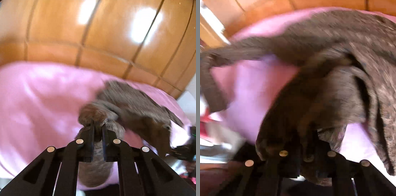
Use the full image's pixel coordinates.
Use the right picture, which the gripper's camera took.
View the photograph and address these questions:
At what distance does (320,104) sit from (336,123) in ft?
0.085

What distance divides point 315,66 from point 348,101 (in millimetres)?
63

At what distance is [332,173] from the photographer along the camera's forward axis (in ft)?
0.186

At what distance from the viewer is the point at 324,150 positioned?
0.079m

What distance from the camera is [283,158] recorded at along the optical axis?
70mm

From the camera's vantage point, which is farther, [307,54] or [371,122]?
[307,54]

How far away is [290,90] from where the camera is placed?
0.442ft

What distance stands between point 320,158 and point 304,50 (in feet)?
0.595

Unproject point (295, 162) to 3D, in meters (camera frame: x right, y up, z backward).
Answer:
(-0.002, -0.044, -0.067)

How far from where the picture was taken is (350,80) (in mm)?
115

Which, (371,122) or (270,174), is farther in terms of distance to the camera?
(371,122)

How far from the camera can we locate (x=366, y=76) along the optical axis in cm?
11.2

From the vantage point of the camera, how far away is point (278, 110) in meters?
0.125

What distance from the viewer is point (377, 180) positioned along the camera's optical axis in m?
0.038

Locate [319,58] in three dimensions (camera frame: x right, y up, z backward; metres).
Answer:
(0.029, 0.054, -0.142)

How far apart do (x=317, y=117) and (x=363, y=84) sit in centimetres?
6.8

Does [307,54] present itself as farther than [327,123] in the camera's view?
Yes
